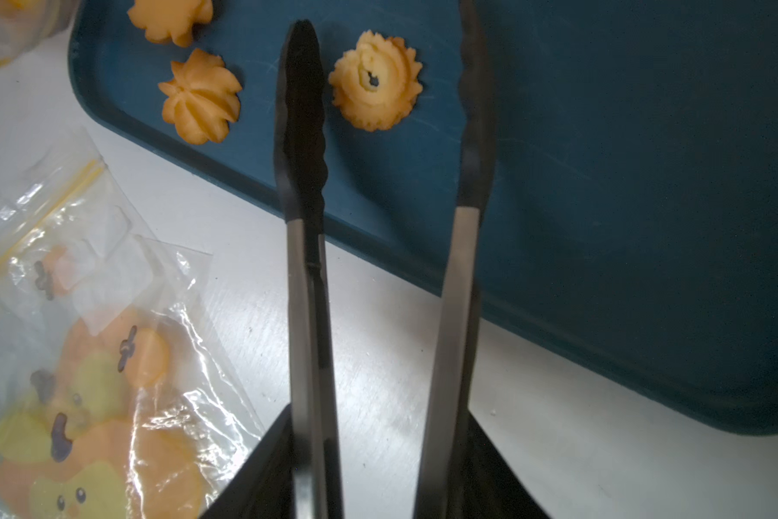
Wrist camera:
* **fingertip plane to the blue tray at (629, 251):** 5.4cm
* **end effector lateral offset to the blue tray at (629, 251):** 11.4cm to the right
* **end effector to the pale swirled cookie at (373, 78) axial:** 9.3cm
